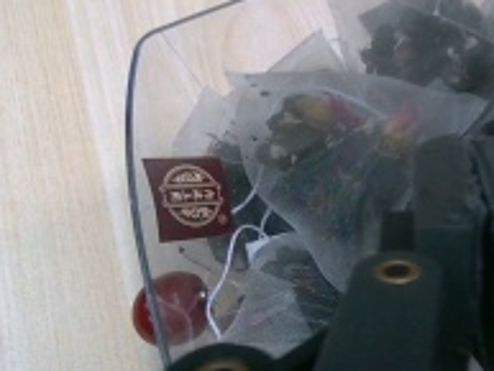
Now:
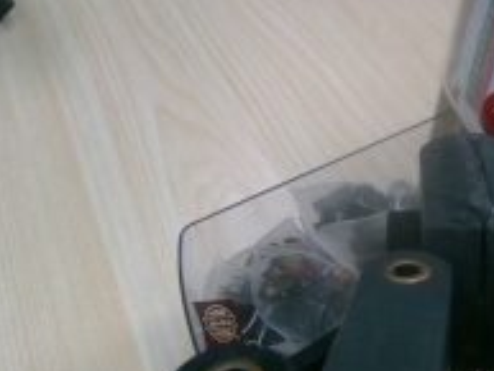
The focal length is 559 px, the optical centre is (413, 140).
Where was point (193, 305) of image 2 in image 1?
[142, 164]
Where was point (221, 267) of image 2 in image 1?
[209, 101]
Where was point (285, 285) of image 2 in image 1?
[299, 143]
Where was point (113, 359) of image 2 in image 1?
[75, 220]
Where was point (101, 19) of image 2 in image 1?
out of view
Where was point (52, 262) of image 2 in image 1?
[6, 80]
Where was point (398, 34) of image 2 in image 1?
out of view
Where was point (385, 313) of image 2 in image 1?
on the gripper
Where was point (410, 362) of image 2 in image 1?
on the gripper
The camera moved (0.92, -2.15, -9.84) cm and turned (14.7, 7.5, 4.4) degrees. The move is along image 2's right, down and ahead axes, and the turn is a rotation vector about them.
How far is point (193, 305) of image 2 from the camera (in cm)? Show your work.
In image 1: (142, 164)
Lens distortion: small
Without the rotation = (142, 164) rotated by (-14.7, -7.5, -4.4) degrees = (36, 348)
Parallax in x = 36 - 193 = -157 px
Pixels from centre = 36 - 413 = -377 px
Depth = (focal length * move right - pixels from centre * move ahead) / parallax = (559 * 0.92 - (-377) * (-9.84)) / (-157) = (514.28 - 3709.68) / (-157) = -3195.4 / (-157) = 20.4 cm
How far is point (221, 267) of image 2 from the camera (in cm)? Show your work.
In image 1: (209, 101)
Lens distortion: small
Without the rotation = (209, 101) rotated by (-14.7, -7.5, -4.4) degrees = (119, 268)
Parallax in x = 119 - 221 = -102 px
Pixels from centre = 119 - 413 = -294 px
Depth = (focal length * move right - pixels from centre * move ahead) / parallax = (559 * 0.92 - (-294) * (-9.84)) / (-102) = (514.28 - 2892.96) / (-102) = -2378.68 / (-102) = 23.3 cm
